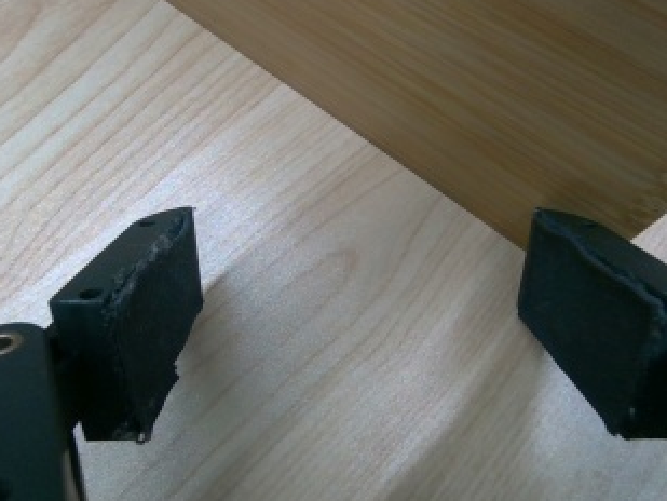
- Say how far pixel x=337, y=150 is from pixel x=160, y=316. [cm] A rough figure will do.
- ~6 cm.
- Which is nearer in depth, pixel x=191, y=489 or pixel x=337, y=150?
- Pixel x=191, y=489.
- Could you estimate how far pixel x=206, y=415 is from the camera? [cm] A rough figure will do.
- ~9 cm.
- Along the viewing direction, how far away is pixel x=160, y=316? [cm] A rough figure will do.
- ~8 cm.
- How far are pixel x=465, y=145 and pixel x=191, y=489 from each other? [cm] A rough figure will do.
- ~9 cm.
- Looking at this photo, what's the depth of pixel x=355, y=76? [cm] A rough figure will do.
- ~11 cm.
